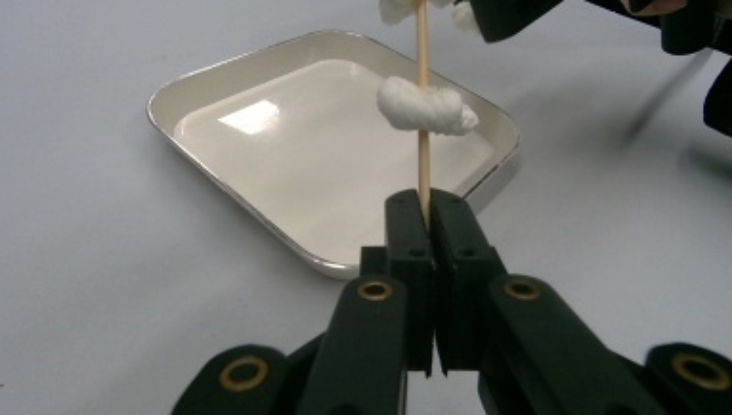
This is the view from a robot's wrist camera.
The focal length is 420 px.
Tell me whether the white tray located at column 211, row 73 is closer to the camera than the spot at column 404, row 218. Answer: no
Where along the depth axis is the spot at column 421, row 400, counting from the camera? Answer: 14.0 centimeters
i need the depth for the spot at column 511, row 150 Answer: 21.5 centimeters
